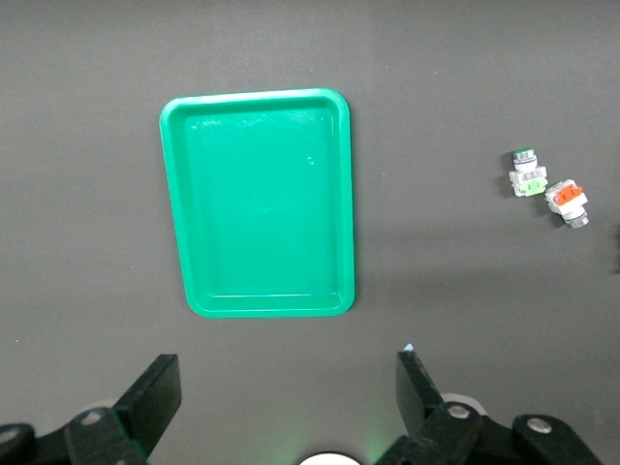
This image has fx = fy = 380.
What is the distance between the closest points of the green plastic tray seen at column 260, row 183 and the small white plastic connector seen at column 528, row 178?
22 cm

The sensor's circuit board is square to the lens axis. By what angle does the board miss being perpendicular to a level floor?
76°

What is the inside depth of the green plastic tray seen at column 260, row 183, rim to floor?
3 cm

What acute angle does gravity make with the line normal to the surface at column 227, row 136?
0°

